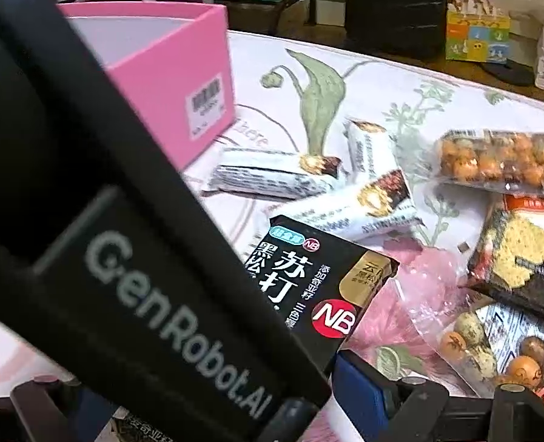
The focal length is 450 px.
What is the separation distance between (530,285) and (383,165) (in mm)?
135

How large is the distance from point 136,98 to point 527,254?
255 millimetres

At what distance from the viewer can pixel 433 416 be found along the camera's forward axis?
0.08m

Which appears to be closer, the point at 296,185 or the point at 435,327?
the point at 435,327

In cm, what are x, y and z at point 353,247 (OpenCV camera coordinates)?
(3.2, 1.0, 17.7)

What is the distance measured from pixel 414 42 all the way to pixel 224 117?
54.71 inches

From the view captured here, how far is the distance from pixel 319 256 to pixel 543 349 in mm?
138

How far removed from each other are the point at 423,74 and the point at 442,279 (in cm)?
31.6

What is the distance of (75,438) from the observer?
0.07 metres

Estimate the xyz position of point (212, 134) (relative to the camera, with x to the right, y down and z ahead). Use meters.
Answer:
(-0.050, -0.074, 0.379)

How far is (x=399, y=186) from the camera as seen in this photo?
11.15 inches

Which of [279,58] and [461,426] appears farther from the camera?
[279,58]

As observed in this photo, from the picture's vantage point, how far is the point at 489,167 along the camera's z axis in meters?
0.29

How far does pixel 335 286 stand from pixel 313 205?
0.12 m

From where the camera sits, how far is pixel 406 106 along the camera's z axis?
428 mm

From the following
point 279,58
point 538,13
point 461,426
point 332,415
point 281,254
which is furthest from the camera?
point 538,13

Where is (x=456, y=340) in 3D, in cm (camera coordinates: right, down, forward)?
(9.6, 5.9, 21.4)

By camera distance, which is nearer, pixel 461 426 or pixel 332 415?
pixel 461 426

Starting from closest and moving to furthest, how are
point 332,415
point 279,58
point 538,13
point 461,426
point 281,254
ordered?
point 461,426, point 281,254, point 332,415, point 279,58, point 538,13

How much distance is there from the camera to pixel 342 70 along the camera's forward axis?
0.49m

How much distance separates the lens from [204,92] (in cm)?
34.6

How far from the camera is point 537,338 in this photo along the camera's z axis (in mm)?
206

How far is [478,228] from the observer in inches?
12.11
